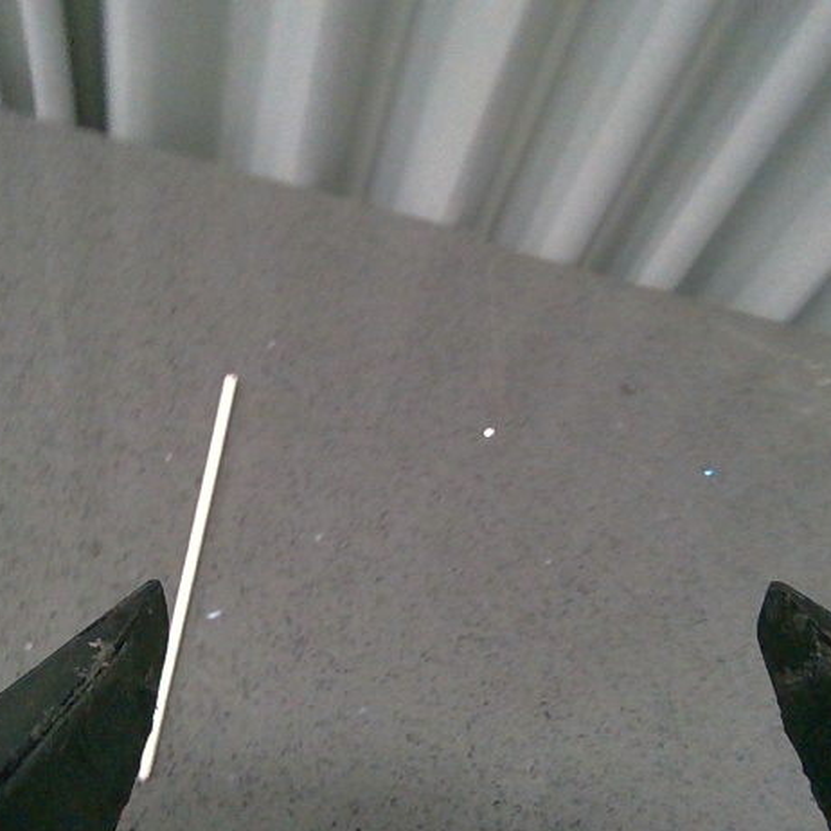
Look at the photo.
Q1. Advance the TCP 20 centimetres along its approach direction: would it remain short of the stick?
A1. yes

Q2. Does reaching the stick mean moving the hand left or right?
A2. left

